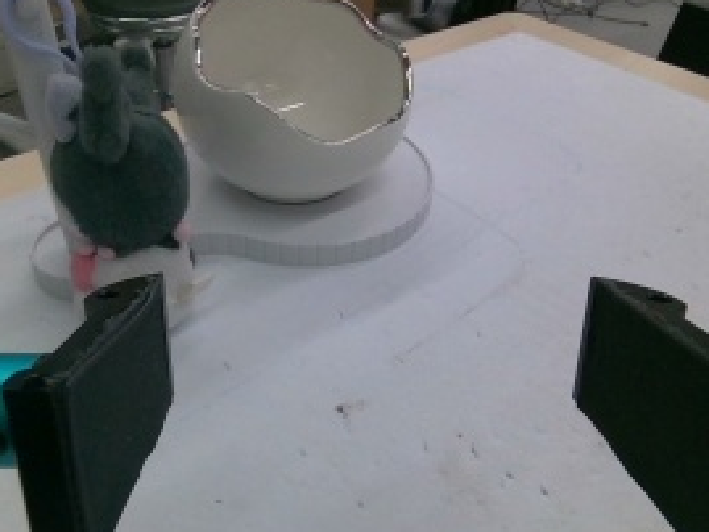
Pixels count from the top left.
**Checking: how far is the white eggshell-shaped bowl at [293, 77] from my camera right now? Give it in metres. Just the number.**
0.369

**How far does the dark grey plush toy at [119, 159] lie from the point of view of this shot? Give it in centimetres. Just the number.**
22.1

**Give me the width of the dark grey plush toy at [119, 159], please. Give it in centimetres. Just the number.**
5.1

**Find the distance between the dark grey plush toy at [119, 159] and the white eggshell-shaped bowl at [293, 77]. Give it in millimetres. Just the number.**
181

